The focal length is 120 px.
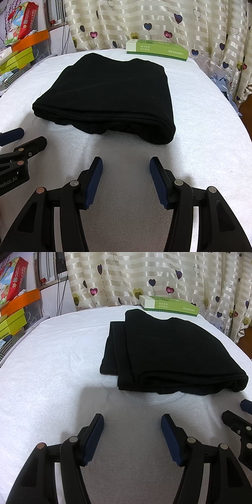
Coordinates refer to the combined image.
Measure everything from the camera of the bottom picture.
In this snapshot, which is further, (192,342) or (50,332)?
(50,332)

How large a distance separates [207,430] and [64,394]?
18.1 cm

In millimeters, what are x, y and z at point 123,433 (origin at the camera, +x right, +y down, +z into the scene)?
(-3, 55, 109)

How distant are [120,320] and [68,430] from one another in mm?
306

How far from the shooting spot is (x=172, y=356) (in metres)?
0.126

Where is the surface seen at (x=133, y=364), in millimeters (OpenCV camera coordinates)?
(7, -14, 121)

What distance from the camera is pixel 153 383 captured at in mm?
117

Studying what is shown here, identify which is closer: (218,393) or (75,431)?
(75,431)

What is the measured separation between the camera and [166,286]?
1.598 feet

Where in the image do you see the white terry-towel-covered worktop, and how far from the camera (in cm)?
[37, 378], 16.4 cm

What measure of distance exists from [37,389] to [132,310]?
23.2cm

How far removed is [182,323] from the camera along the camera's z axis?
9.00 inches

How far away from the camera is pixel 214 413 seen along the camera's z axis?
116 mm

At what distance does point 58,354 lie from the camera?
0.206 metres

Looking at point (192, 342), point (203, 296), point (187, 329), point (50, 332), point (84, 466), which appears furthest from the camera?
point (203, 296)

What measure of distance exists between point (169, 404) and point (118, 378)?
0.066 meters

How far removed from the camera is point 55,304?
53.9 cm

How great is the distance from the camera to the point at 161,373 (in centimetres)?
10.8
